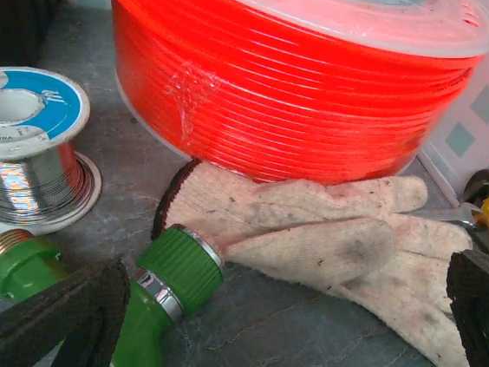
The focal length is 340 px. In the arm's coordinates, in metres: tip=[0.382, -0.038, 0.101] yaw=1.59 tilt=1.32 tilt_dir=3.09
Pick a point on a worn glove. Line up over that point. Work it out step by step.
Worn glove: pixel (347, 228)
Spot straight below the gripper: below the picture
Offset right in the picture: about 0.058 m
Offset up in the picture: about 0.072 m
Picture right, in the arm's axes = (cos(yaw), sin(yaw)) = (cos(1.59), sin(1.59)) = (-0.019, 1.000)
Picture up, in the arm's axes = (-sin(yaw), cos(yaw)) = (-1.000, -0.019)
Move = offset right * picture right + offset up * picture up = 0.058 * (-0.019, 1.000) + 0.072 * (-1.000, -0.019) = (-0.073, 0.057) m
Target = tip + move = (0.382, -0.038) + (-0.073, 0.057) = (0.309, 0.019) m
Distance to move = sqrt((-0.073)^2 + 0.057^2) = 0.093 m
Lined up before the move (within 0.02 m)? 0.093 >= 0.02, so no
